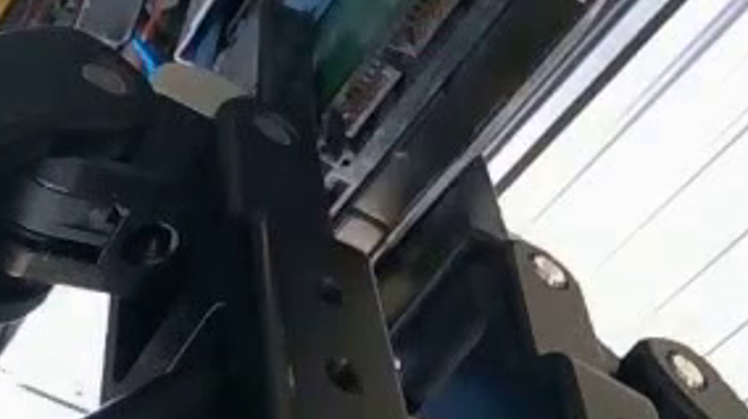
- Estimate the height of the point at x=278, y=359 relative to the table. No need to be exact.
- 28 cm
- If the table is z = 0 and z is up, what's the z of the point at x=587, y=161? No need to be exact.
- 0 cm
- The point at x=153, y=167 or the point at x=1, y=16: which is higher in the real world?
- The point at x=153, y=167
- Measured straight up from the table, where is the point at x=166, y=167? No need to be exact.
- 25 cm
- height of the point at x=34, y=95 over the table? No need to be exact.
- 25 cm
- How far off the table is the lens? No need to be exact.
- 34 cm
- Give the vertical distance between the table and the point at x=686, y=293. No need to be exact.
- 0 cm
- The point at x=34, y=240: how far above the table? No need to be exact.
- 26 cm
